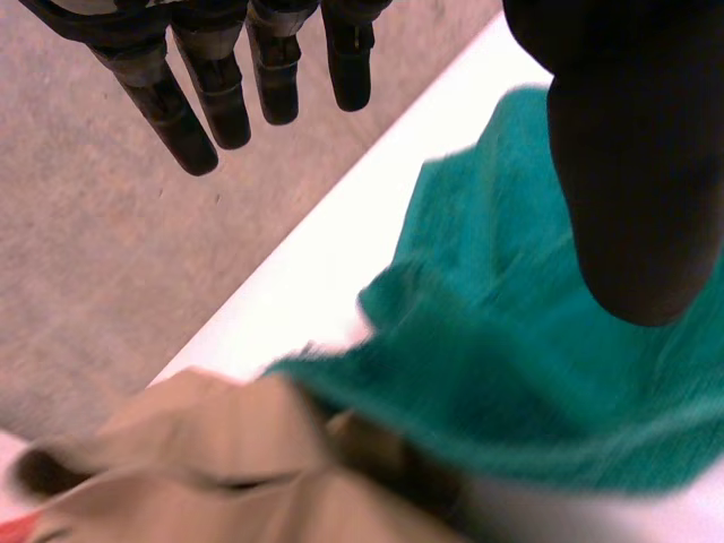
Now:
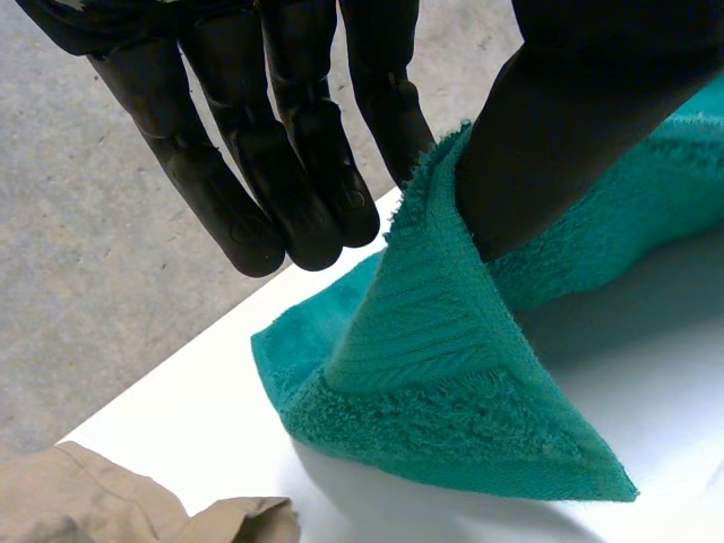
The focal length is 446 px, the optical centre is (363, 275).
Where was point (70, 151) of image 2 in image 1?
[103, 89]
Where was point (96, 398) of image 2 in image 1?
[179, 336]
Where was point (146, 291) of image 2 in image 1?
[205, 226]
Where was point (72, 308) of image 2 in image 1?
[139, 252]
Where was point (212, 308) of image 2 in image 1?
[269, 234]
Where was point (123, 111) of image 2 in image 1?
hidden
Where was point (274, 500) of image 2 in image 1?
hidden
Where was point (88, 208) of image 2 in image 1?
[134, 148]
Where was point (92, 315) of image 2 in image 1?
[159, 256]
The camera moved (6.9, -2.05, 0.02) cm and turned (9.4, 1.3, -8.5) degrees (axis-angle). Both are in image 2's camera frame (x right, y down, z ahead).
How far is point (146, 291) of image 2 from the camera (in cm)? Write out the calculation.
In image 1: (205, 226)
Lens distortion: small
Corrected for the turn = (205, 226) rotated by (-9.4, -1.3, 8.5) degrees = (199, 275)
Disparity in x = 199 - 146 = 53 px
Pixels from centre = 199 - 363 = -164 px
Depth = (focal length · move right - pixels from centre · move ahead) / disparity = (446 · 6.9 - (-164) · 0.02) / 53 = (3077.4 - (-3.28)) / 53 = 3080.68 / 53 = 58.1 cm
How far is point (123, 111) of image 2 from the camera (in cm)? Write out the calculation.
In image 1: hidden, so can't triangulate
Depth by eye ≈ 52.3 cm
